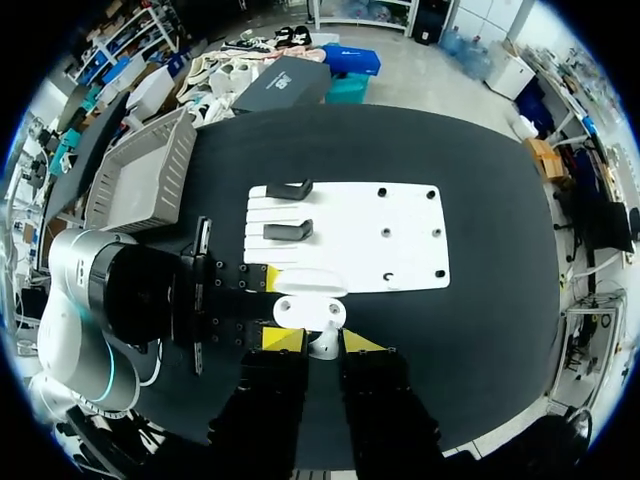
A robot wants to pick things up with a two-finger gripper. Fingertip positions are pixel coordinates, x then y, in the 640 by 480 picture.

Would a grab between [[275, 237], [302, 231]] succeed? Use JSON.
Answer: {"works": false, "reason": "too_narrow"}

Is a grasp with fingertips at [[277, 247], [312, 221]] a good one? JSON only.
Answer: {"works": false, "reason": "slips"}

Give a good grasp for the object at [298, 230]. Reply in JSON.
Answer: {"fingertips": [[290, 220], [291, 249]]}

